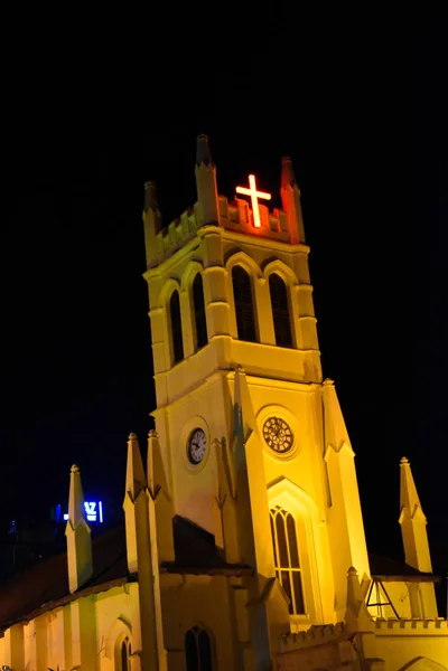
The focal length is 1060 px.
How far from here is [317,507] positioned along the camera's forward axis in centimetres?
4709

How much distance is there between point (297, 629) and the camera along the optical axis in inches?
1732

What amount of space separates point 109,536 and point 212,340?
1158 centimetres

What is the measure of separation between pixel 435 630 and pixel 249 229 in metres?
21.4

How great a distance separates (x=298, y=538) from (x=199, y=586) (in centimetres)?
636

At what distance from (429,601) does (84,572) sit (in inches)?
608

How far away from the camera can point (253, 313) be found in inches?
1987

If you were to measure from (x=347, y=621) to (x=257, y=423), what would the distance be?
11.3m

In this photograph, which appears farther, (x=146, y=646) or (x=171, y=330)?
(x=171, y=330)

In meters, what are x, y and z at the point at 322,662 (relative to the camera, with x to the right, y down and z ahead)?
(3.59, 12.01, 38.84)

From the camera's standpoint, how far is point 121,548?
47.7 meters

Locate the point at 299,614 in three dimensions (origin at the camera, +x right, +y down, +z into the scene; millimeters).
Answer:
(3185, 11773, 44625)

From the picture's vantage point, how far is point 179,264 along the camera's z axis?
52.5m

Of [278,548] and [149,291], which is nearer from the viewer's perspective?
[278,548]

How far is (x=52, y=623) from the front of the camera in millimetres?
46469

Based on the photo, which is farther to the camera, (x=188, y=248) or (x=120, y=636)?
(x=188, y=248)

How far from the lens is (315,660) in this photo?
39.2 metres

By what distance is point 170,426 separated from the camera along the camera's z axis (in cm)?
5053

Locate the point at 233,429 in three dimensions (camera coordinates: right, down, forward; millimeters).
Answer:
(410, 4079, 45656)

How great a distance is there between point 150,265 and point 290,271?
728cm

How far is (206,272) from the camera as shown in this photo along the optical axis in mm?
49625
